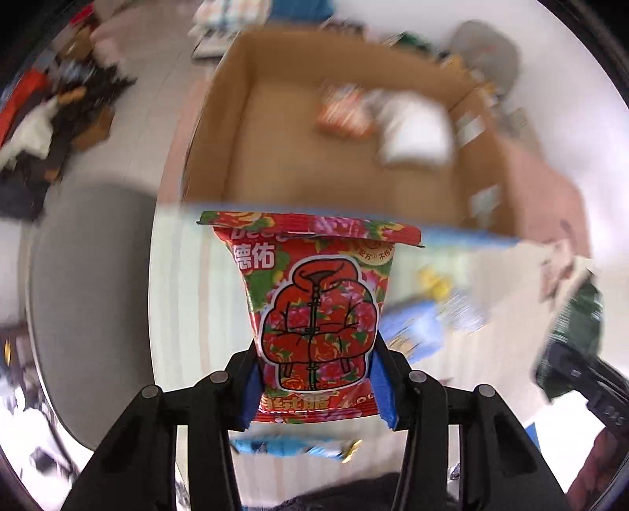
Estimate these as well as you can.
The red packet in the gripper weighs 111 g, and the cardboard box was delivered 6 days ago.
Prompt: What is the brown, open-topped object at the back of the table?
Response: It is an open cardboard box.

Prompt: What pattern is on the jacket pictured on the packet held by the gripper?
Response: A floral pattern

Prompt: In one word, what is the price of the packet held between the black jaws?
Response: Unknown

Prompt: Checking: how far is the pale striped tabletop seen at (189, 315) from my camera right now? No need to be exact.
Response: Roughly 9 inches

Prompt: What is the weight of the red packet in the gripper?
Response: 111 g

